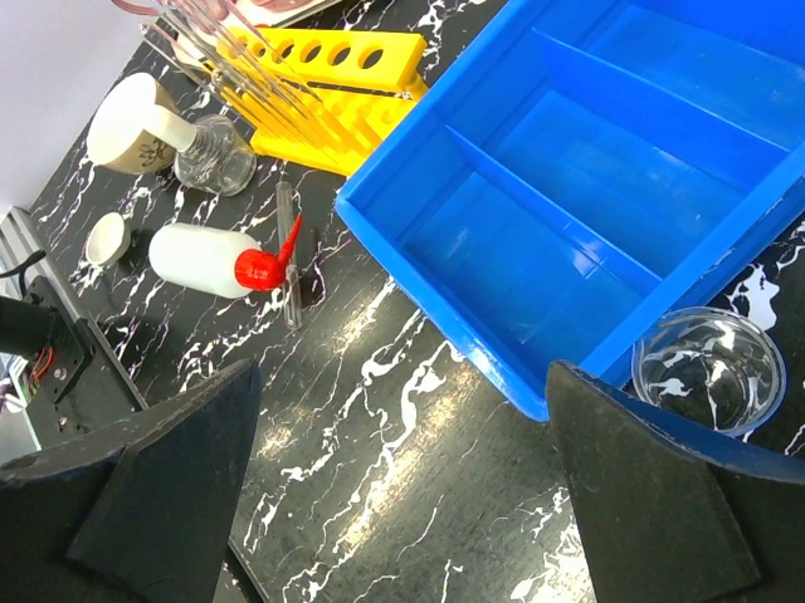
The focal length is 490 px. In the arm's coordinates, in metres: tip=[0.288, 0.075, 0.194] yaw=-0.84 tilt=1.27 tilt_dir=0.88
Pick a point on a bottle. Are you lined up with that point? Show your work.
Bottle: at (216, 162)
Spot straight below the gripper: (536, 433)
Offset right in the picture ~ -0.267 m
Offset up in the picture ~ 0.262 m
Picture right, in the arm's axes = (cos(yaw), sin(yaw)) = (cos(-0.84), sin(-0.84)) = (0.667, -0.745)
Picture up, in the arm's axes = (-sin(yaw), cos(yaw)) = (0.745, 0.667)
Move = offset right * picture right + offset up * picture up = -0.267 * (0.667, -0.745) + 0.262 * (0.745, 0.667) = (0.017, 0.374) m
New position = tip + move = (0.288, 0.075) + (0.017, 0.374) = (0.305, 0.449) m
Distance to move = sqrt(0.017**2 + 0.374**2) = 0.374 m
Lined up (within 0.02 m)? 0.374 >= 0.02, so no
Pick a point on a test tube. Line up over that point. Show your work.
Test tube: at (286, 210)
Spot straight below the gripper: (536, 433)
Offset right in the picture ~ -0.207 m
Offset up in the picture ~ 0.212 m
Picture right, in the arm's axes = (cos(yaw), sin(yaw)) = (cos(-0.84), sin(-0.84)) = (0.667, -0.745)
Picture up, in the arm's axes = (-sin(yaw), cos(yaw)) = (0.745, 0.667)
Move = offset right * picture right + offset up * picture up = -0.207 * (0.667, -0.745) + 0.212 * (0.745, 0.667) = (0.020, 0.296) m
New position = tip + move = (0.288, 0.075) + (0.020, 0.296) = (0.308, 0.371) m
Distance to move = sqrt(0.020**2 + 0.296**2) = 0.297 m
Lined up before the move (within 0.02 m)? 0.297 >= 0.02, so no
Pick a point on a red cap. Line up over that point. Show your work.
Red cap: at (258, 269)
Spot straight below the gripper: (536, 433)
Offset right in the picture ~ -0.205 m
Offset up in the picture ~ 0.140 m
Picture right, in the arm's axes = (cos(yaw), sin(yaw)) = (cos(-0.84), sin(-0.84)) = (0.667, -0.745)
Picture up, in the arm's axes = (-sin(yaw), cos(yaw)) = (0.745, 0.667)
Move = offset right * picture right + offset up * picture up = -0.205 * (0.667, -0.745) + 0.140 * (0.745, 0.667) = (-0.032, 0.246) m
New position = tip + move = (0.288, 0.075) + (-0.032, 0.246) = (0.256, 0.321) m
Distance to move = sqrt((-0.032)**2 + 0.246**2) = 0.248 m
Lined up before the move (within 0.02 m)? 0.248 >= 0.02, so no
